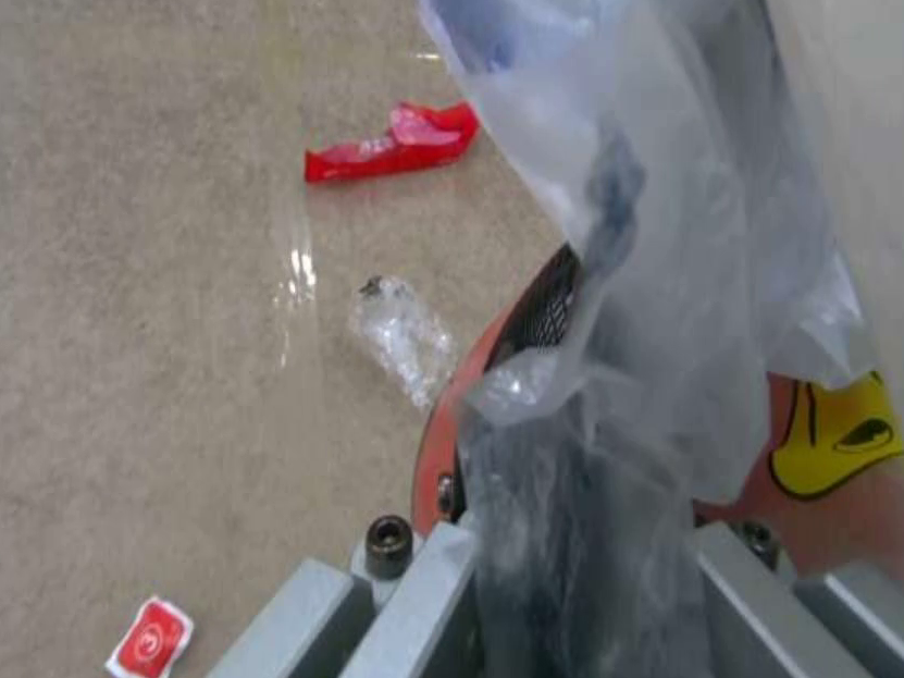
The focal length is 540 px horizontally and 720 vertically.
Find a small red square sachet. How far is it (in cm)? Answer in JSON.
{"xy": [149, 644], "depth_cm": 40.5}
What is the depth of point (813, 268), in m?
0.118
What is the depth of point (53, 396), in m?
0.461
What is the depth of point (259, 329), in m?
0.533
